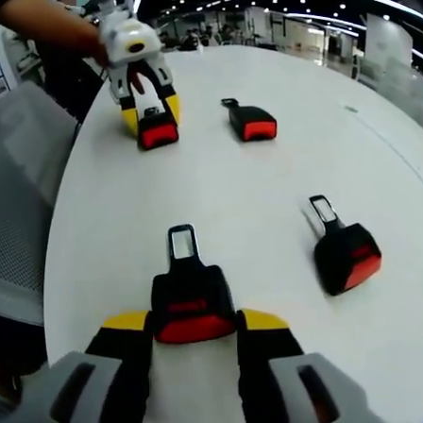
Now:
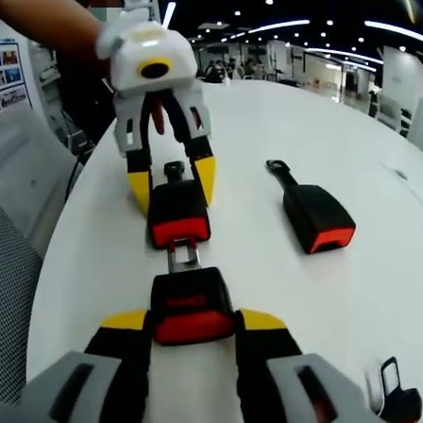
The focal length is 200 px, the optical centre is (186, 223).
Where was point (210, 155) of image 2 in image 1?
[174, 93]
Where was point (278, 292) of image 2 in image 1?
[222, 159]
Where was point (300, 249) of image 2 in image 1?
[240, 140]
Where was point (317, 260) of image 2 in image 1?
[252, 145]
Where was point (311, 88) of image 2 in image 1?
[292, 51]
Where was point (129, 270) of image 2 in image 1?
[127, 164]
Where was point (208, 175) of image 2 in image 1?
[174, 105]
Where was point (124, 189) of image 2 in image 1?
[118, 129]
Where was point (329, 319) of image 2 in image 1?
[263, 173]
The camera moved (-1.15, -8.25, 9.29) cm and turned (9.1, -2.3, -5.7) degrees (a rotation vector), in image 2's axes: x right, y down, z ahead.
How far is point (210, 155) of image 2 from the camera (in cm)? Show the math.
Match in image 1: (174, 93)
Lens distortion: too large to triangulate
Depth ≈ 18.5 cm
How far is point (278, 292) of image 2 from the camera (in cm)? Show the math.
Match in image 1: (222, 159)
Lens distortion: too large to triangulate
Depth ≈ 12.8 cm
